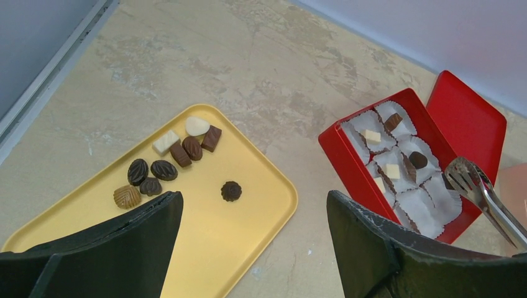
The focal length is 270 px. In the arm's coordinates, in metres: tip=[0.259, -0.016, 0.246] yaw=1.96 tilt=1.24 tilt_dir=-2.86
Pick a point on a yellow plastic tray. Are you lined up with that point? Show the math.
Yellow plastic tray: pixel (227, 230)
Spot straight below the gripper: (208, 234)
Gap right in the picture ≈ 0.026 m
Gap up in the picture ≈ 0.007 m
Picture right, in the arm's axes = (cos(yaw), sin(yaw)) = (cos(1.96), sin(1.96)) = (-0.379, 0.925)
Picture up, in the arm's axes = (-sin(yaw), cos(yaw)) = (-0.925, -0.379)
Move = gap right * picture right + gap up * picture up = 0.026 * (-0.379, 0.925) + 0.007 * (-0.925, -0.379) = (-0.016, 0.021) m
Goal = tip + move = (0.259, -0.016) + (-0.016, 0.021) = (0.243, 0.005) m
Distance to move = sqrt((-0.016)^2 + 0.021^2) = 0.026 m
Lined up (within 0.02 m)? 0.026 >= 0.02, so no
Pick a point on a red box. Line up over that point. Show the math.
Red box: pixel (355, 177)
Spot straight below the gripper: (208, 234)
Gap right in the picture ≈ 0.215 m
Gap up in the picture ≈ 0.090 m
Picture right, in the arm's axes = (cos(yaw), sin(yaw)) = (cos(1.96), sin(1.96)) = (-0.379, 0.925)
Picture up, in the arm's axes = (-sin(yaw), cos(yaw)) = (-0.925, -0.379)
Move = gap right * picture right + gap up * picture up = 0.215 * (-0.379, 0.925) + 0.090 * (-0.925, -0.379) = (-0.165, 0.165) m
Goal = tip + move = (0.259, -0.016) + (-0.165, 0.165) = (0.094, 0.149) m
Distance to move = sqrt((-0.165)^2 + 0.165^2) = 0.233 m
Lined up to begin with (within 0.02 m)? 0.233 >= 0.02, so no
